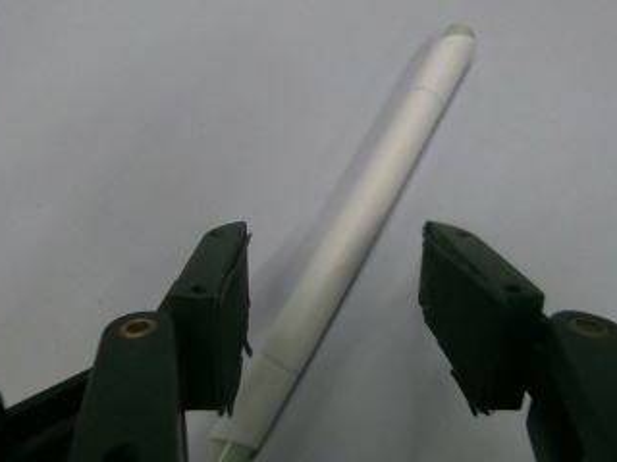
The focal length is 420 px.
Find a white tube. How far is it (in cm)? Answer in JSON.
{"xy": [280, 360], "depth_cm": 11.1}
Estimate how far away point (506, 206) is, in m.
0.127
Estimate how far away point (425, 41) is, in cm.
14.5
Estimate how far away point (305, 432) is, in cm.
11.5
